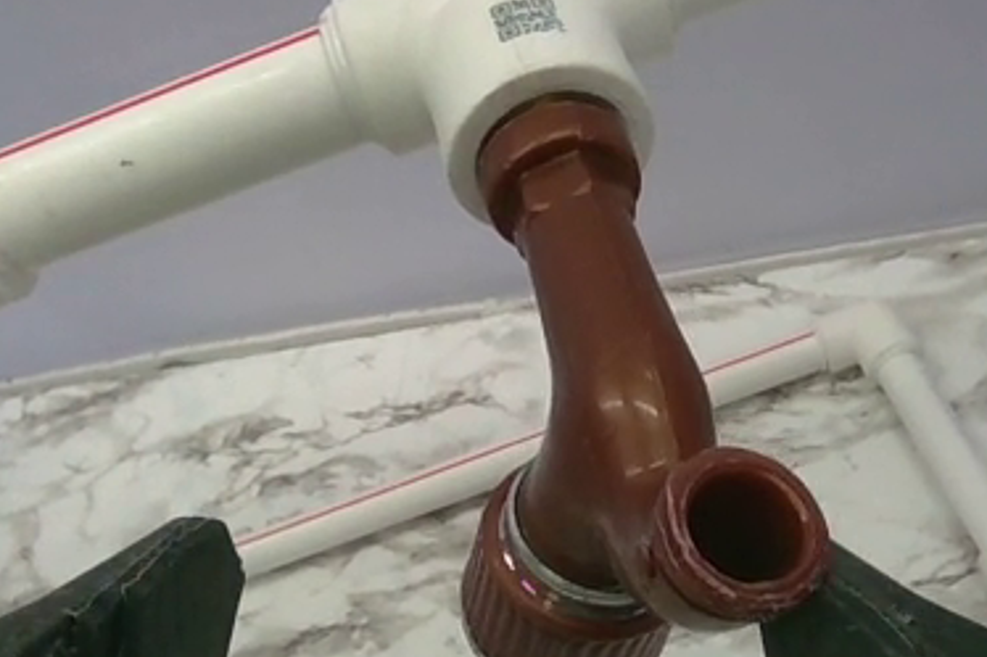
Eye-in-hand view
Fingertips to the white tee fitting, what's the distance? (in cm) Reply in plain English.
roughly 8.7cm
Distance from the jaw tips to the copper-coloured faucet along the approach axis? (in cm) Reply in plain English.
0.8cm forward.
Before grasping the copper-coloured faucet, should you move the gripper right?
Yes.
